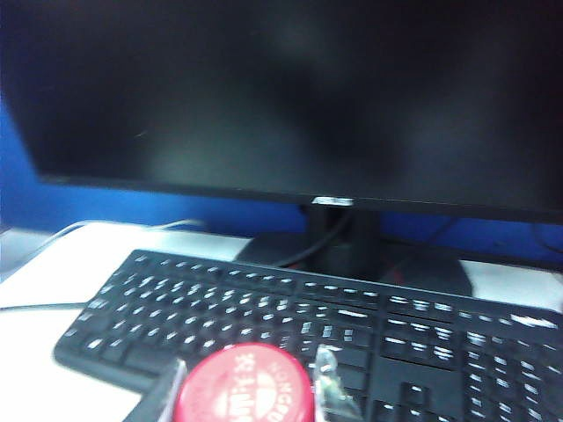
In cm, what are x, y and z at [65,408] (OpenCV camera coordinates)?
(-18.7, 16.8, 33.8)

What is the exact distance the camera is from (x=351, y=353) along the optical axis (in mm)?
335

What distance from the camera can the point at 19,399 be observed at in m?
0.347

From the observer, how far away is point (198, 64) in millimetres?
300

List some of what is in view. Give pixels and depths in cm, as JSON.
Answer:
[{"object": "dark monitor", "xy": [281, 98], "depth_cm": 29.7}]

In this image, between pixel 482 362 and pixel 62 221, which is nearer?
pixel 482 362

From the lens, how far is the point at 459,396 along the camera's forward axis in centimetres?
30.1

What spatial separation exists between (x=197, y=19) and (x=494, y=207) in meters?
0.255

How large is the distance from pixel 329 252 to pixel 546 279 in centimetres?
24.6

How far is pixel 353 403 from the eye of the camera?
0.305 metres

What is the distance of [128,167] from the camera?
37.4cm

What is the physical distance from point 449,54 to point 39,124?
1.166ft

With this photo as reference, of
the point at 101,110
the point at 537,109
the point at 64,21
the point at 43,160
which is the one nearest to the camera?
the point at 537,109

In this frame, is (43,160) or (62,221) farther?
(62,221)

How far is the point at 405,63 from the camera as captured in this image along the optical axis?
261 mm

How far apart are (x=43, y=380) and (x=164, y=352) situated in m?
0.116

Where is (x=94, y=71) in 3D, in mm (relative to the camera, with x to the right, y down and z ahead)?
(-157, -113, 328)

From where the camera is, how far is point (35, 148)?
1.291ft
